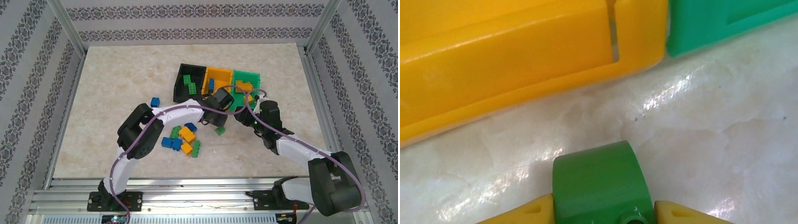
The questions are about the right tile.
Q: how much do we translate the arm in the plane normal to the approach direction to target the small green round-topped plastic brick located at (601, 185)
A: Left by 3 millimetres, up by 14 millimetres.
Q: What's the range from the camera to the small green round-topped plastic brick located at (601, 185)?
A: Around 86 millimetres.
